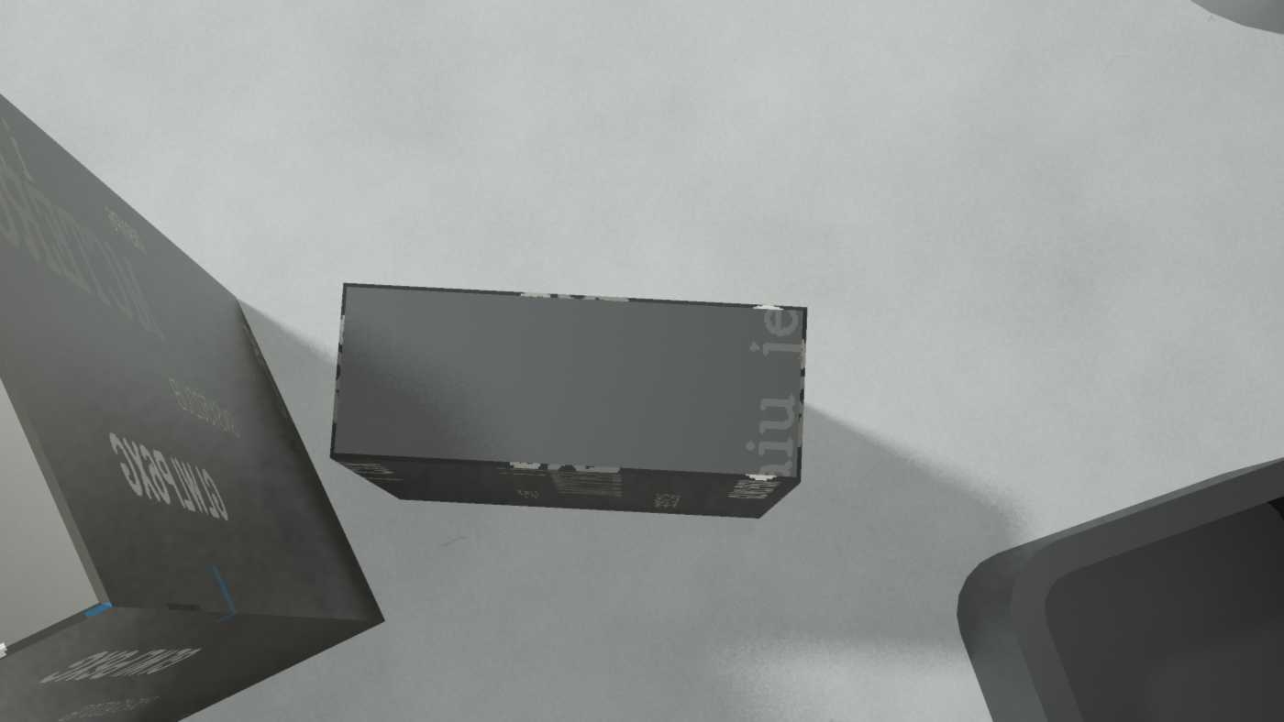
Tell me the distance from the viewpoint to pixel (x=585, y=288).
Its depth is about 38.9 centimeters.

How far back from the lens is the box @ (x=570, y=399)?
About 29.2 centimeters.

Distance of pixel (x=528, y=488) from the lens?
33.3 centimeters.

Pixel (x=527, y=437) — depth?
Approximately 29.1 centimeters.

is the camera less than 60 centimeters away from pixel (x=328, y=700)
Reply YES or NO.
YES

Tell me the distance from the viewpoint to pixel (x=484, y=496).
I'd estimate 35.8 centimeters.

In three-dimensional space, how far apart are pixel (x=484, y=496) and pixel (x=585, y=288)?
Estimated: 5.6 centimeters.

